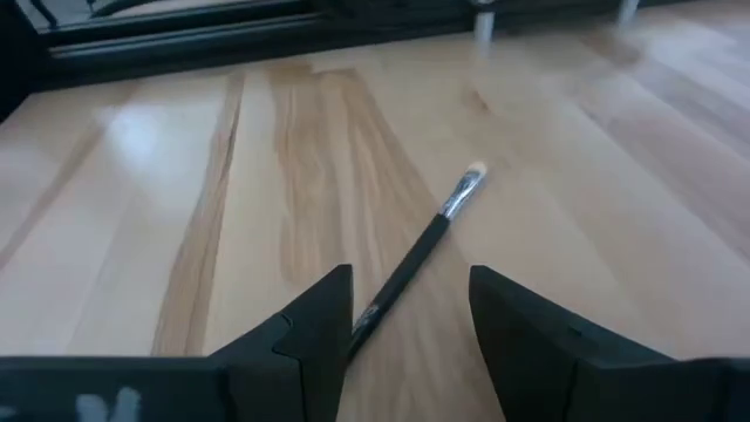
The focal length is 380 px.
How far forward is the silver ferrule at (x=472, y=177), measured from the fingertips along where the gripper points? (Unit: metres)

0.060

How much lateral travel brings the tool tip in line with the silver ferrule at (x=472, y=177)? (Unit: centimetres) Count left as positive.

-3.0

